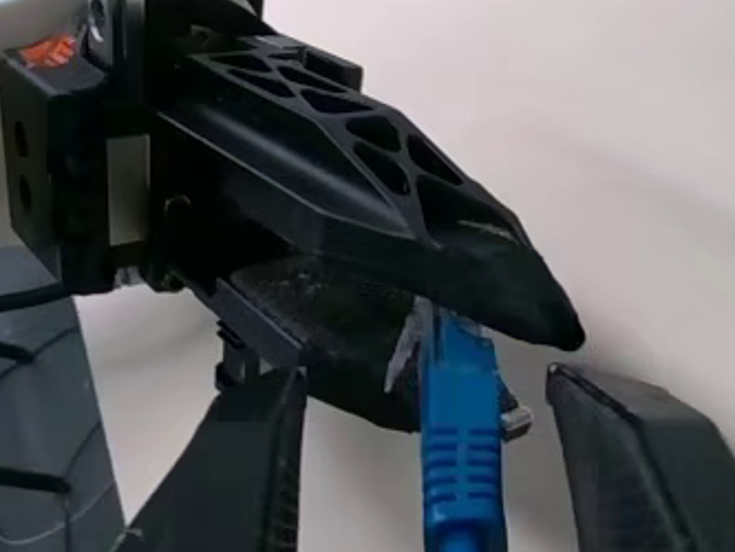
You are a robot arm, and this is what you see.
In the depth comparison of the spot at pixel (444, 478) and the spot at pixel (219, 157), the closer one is the spot at pixel (444, 478).
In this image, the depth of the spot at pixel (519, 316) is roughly 11 centimeters.
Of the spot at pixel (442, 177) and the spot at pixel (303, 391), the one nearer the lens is the spot at pixel (303, 391).
